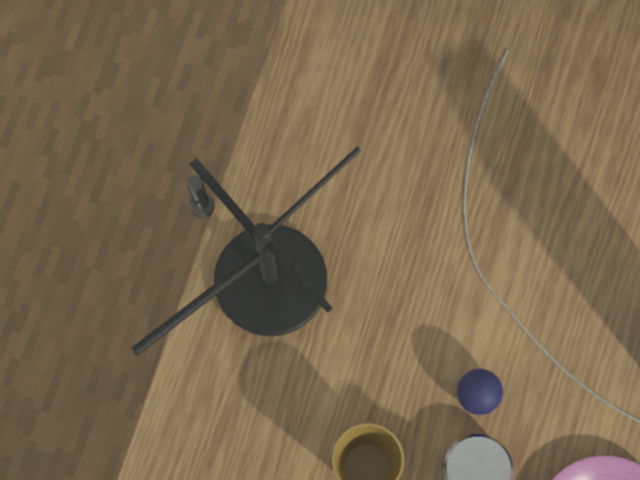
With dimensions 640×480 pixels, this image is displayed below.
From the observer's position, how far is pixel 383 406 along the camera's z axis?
1.902 metres

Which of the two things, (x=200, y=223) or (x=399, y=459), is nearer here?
(x=399, y=459)

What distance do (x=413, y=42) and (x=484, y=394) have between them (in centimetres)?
48.1

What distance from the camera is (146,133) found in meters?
2.849

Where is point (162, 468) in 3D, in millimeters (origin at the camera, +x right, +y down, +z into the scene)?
(-193, 280, 1886)

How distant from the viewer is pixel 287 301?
6.300 feet

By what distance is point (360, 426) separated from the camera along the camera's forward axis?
1.814 meters

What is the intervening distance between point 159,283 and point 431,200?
3.063 ft

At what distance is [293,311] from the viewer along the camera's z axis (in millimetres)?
1917

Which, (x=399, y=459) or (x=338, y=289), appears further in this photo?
(x=338, y=289)

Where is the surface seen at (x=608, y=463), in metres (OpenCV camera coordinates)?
(0.350, 0.271, 1.864)

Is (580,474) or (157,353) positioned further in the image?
(157,353)

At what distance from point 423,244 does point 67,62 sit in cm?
116.3

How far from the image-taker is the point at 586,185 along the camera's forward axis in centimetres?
196.7

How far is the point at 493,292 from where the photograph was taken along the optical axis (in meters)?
1.932

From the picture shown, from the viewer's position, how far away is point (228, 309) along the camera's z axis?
1918 mm

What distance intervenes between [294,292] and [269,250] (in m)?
0.217
